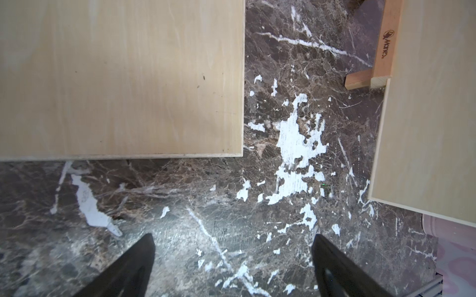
The along-axis distance from the fingertips to the pale plywood board at (104, 68) works out to 6.8 cm.
In the plane perpendicular to the gripper's axis, the tool must move to align with the small wooden support at (372, 77) by 18.4 cm right and 6.7 cm up.
Only counting the approach direction, the small wooden support at (372, 77) is forward of the fingertip plane by 17.1 cm.
